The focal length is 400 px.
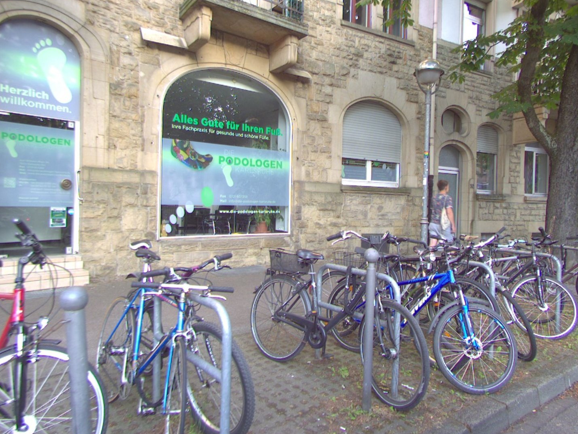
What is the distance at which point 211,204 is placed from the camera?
7.53 metres

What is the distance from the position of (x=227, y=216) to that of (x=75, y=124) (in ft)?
11.3

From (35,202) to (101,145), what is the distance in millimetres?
1238

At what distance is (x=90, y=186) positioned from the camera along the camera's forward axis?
6.17 metres

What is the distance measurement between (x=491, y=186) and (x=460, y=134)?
250 cm

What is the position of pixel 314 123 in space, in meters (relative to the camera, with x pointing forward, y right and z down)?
(8.81, 0.57, -1.98)

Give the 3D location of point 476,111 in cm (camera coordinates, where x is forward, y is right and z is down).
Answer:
(1128, 534, -288)

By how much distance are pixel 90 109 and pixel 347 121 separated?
5.55 meters

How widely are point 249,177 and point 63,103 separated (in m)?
3.34

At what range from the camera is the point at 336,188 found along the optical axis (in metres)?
9.09

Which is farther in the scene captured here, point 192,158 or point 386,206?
point 386,206

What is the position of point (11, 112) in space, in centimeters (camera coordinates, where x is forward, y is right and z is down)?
(566, -390, -141)

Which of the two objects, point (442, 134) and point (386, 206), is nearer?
point (386, 206)

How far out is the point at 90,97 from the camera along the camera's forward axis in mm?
6162

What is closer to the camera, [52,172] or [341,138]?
[52,172]

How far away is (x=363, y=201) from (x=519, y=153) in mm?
6098

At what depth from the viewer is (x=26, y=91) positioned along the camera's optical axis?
5761mm

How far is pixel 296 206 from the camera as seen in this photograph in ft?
28.1

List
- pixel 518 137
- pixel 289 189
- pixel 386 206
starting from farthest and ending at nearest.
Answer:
1. pixel 518 137
2. pixel 386 206
3. pixel 289 189

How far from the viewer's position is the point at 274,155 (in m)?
8.26

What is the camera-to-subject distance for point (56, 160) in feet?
20.0

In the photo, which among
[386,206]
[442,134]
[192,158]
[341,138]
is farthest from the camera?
[442,134]

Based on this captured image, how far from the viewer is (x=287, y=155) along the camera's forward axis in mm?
8478
